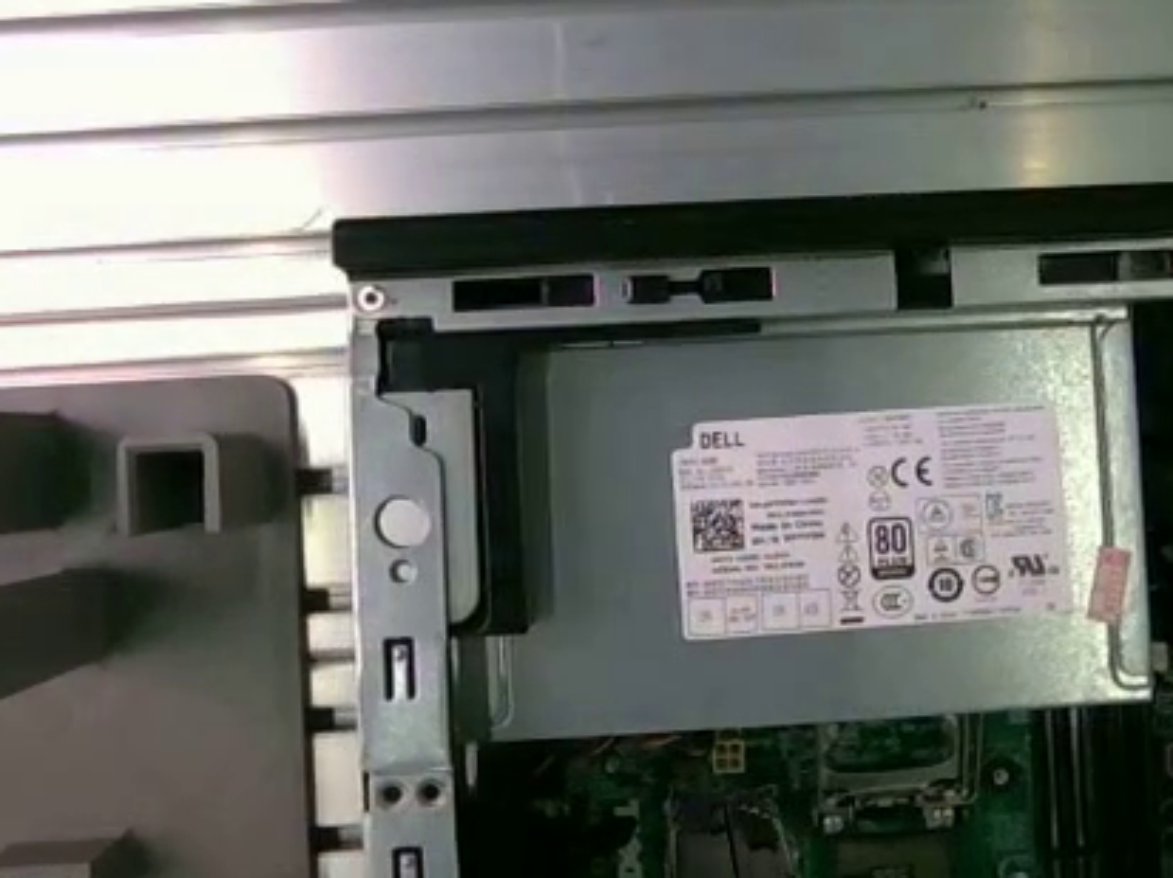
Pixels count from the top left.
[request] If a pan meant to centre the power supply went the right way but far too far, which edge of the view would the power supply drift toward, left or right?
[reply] left
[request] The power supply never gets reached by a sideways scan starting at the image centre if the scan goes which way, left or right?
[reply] left
